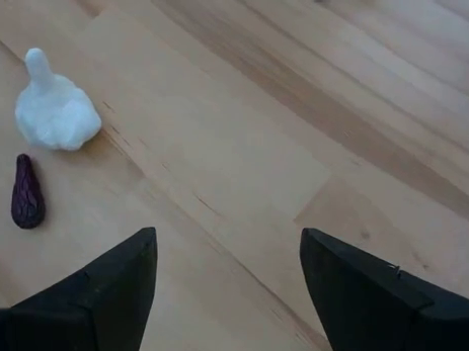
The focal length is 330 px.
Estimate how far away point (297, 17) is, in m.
0.269
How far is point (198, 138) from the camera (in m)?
0.255
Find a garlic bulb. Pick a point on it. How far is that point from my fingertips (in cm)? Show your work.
Where the fingertips would meet: at (233, 240), depth ~ 10.9 cm
Garlic bulb: at (57, 109), depth ~ 22.9 cm
Forward = object depth - fingertip depth = 22.9 - 10.9 = 12.0 cm
Right of the fingertips ~ -11.1 cm
Down from the fingertips ~ -7.1 cm
Straight-line distance = sqrt(forward**2 + right**2 + down**2) = sqrt(12.0**2 + (-11.1)**2 + (-7.1)**2) = 17.8 cm
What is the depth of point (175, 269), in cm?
23.4
